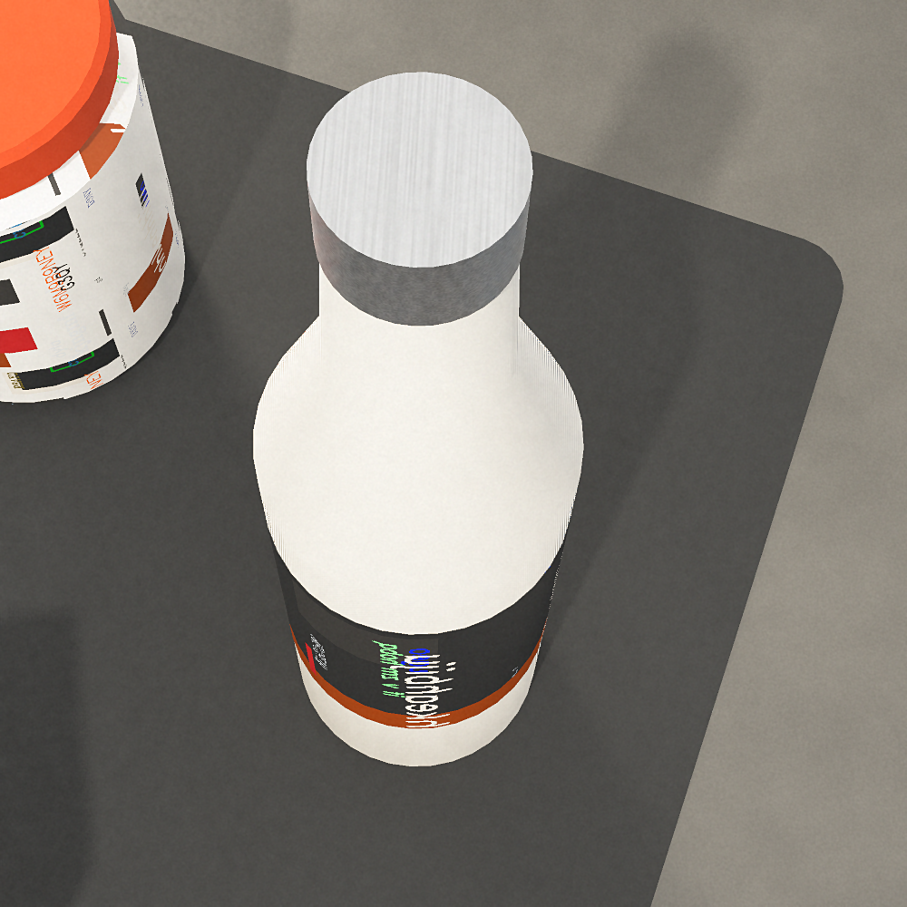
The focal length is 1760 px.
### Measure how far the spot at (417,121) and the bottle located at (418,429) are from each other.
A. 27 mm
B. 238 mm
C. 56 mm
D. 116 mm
C

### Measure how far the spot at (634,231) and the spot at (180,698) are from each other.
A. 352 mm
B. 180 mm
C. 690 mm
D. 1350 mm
B

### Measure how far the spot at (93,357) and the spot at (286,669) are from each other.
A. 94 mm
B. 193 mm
A

